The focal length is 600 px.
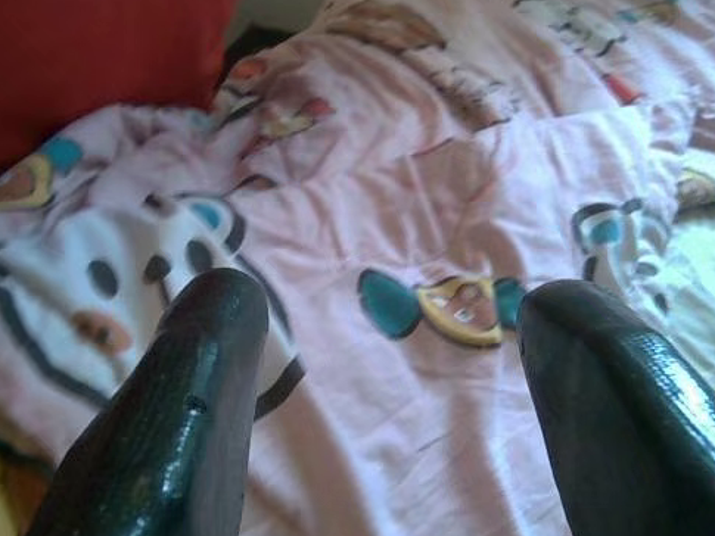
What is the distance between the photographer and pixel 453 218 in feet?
1.572

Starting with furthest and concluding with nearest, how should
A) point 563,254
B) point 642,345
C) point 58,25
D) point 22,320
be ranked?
point 563,254 → point 58,25 → point 22,320 → point 642,345

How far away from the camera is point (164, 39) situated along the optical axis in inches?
20.83

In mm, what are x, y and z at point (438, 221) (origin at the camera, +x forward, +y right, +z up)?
(478, 64, 37)

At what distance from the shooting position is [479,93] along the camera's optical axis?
2.243 ft

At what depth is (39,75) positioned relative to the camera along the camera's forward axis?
40.8cm

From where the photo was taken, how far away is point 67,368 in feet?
0.915

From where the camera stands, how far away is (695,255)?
0.583 m

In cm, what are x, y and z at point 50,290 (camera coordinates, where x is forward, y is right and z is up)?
(29.7, -15.6, -1.2)

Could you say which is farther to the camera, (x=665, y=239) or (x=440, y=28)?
(x=440, y=28)

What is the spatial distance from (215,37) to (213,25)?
1.05 inches

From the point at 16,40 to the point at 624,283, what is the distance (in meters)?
0.472

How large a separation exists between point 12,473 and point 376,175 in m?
0.356

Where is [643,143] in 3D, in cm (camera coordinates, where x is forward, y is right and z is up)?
(60.1, 28.8, 12.6)

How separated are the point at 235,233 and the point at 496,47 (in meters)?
0.583

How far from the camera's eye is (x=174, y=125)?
2.021ft

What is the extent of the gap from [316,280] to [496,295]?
5.37 inches

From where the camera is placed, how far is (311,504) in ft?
0.994

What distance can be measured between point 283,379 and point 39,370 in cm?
12.1

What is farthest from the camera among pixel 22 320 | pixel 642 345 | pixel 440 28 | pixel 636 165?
pixel 440 28

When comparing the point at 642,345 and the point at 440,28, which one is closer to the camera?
the point at 642,345

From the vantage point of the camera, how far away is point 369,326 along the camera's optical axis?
38.9 centimetres

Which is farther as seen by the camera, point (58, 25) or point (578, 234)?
point (578, 234)
